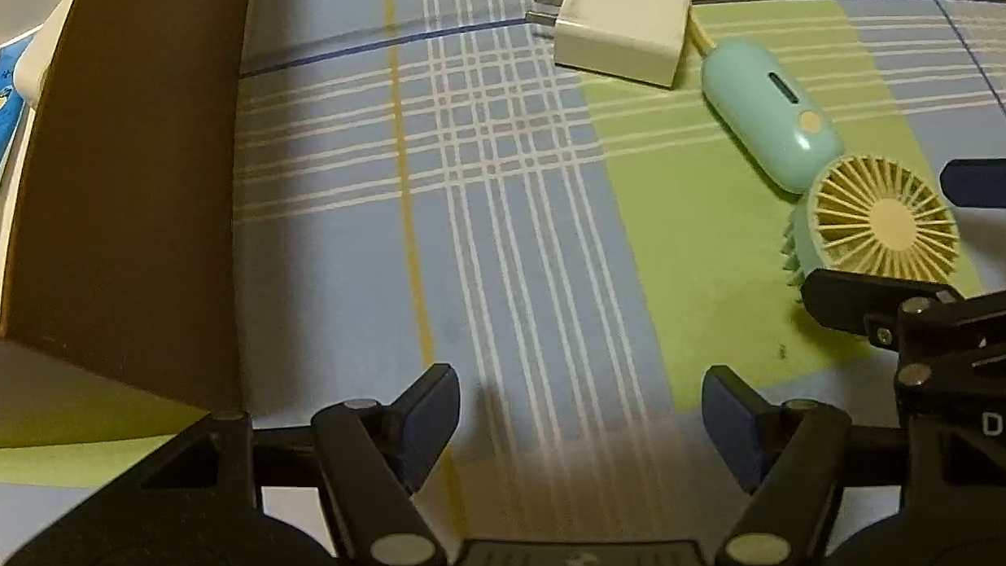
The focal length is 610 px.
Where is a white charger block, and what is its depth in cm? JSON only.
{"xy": [617, 24], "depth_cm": 22.9}
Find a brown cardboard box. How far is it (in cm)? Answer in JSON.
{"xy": [92, 319], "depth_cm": 10.1}
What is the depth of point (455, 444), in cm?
18.4
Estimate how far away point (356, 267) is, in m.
0.21
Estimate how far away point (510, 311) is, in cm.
20.4
